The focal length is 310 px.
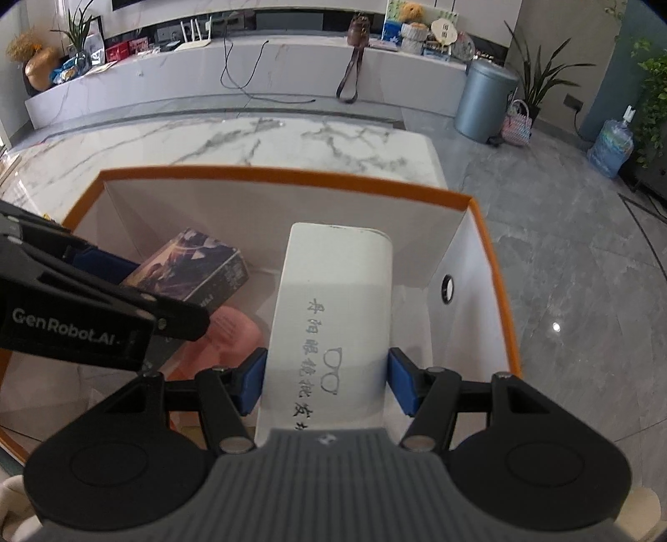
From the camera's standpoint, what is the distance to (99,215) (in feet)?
0.653

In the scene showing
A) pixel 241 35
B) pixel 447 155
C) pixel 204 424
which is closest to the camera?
pixel 204 424

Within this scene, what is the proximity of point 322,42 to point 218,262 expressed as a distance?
1.564 meters

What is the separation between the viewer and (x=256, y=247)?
0.828 feet

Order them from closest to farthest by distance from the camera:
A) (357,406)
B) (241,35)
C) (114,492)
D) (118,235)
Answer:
(114,492)
(357,406)
(118,235)
(241,35)

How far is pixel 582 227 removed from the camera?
1.014 m

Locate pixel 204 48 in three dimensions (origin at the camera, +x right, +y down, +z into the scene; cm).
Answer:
(-63.7, -118.5, 117.4)

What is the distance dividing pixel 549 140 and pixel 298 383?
219.0 cm

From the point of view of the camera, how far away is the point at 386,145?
1.402 ft

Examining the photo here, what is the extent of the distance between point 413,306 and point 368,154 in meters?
0.243

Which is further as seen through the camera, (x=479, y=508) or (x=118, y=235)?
(x=118, y=235)

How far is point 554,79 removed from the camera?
1070 mm

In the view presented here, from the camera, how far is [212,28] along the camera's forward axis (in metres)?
1.218

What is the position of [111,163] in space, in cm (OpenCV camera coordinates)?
(-34.7, -18.7, 38.5)

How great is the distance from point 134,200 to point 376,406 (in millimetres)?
230

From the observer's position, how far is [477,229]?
0.181 metres

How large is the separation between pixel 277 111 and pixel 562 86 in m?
1.777

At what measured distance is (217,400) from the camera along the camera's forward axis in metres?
0.081

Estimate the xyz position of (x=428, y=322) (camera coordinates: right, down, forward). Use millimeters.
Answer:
(85, 35, 258)

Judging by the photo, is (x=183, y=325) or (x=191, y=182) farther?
(x=191, y=182)

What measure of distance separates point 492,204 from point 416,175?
805 millimetres

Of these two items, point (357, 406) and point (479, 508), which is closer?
point (479, 508)

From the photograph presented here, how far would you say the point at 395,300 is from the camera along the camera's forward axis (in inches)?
10.59
